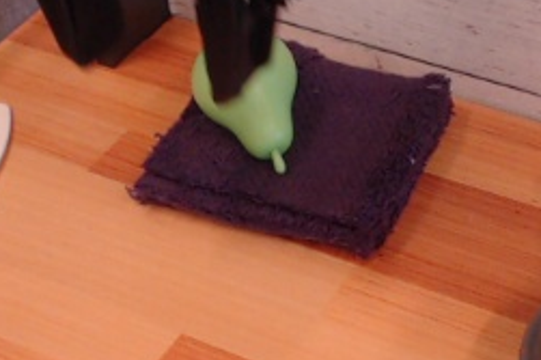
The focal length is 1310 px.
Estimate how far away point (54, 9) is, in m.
0.422
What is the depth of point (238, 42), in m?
0.396
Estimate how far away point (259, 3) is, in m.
0.393
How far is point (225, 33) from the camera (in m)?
0.394
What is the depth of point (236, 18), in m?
0.389
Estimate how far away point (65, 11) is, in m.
0.421
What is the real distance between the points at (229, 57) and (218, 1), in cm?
2.0
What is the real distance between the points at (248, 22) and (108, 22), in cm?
7.2
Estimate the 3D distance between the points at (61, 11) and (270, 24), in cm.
6.8
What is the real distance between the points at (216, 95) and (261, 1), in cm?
3.9
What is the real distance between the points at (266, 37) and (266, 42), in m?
0.002
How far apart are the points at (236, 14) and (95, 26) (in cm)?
7.2
